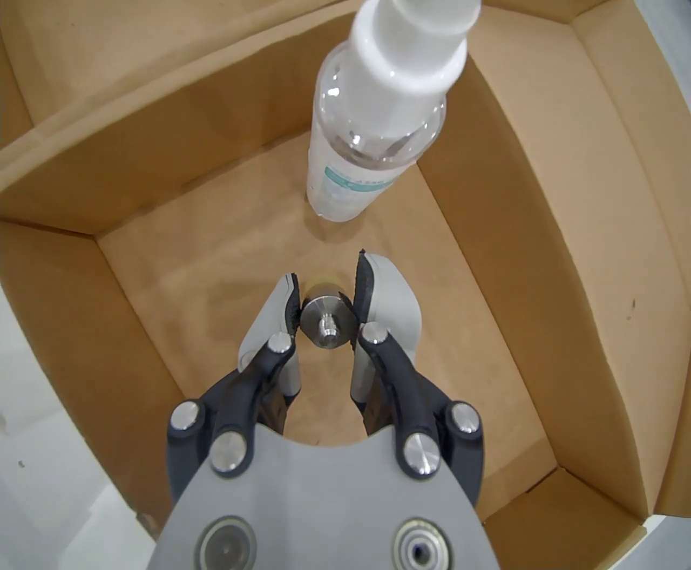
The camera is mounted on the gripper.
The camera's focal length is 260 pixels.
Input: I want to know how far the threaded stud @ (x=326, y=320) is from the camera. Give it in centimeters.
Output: Roughly 10.2 cm from the viewpoint.
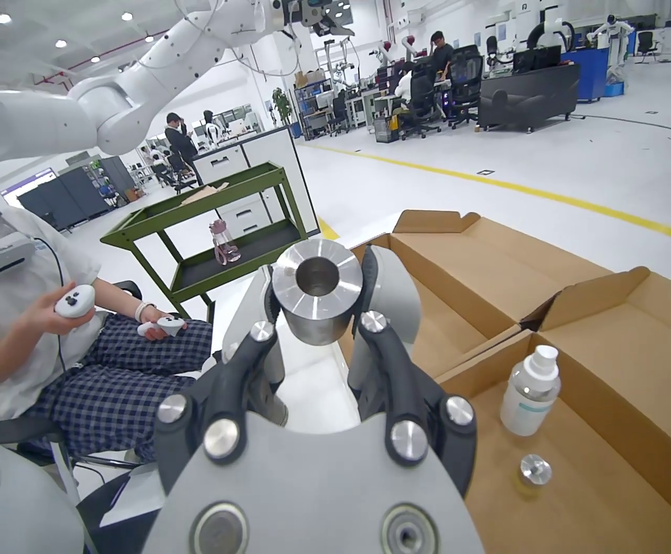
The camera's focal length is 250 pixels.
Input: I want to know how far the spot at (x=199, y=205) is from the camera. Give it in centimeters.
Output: Roughly 93.3 cm from the viewpoint.
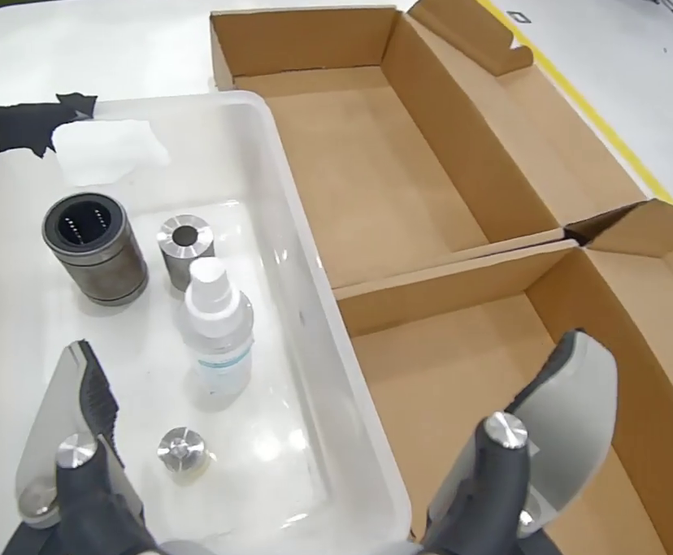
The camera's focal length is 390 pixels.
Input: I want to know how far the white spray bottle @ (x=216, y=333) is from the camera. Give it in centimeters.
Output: Roughly 18.6 cm from the viewpoint.
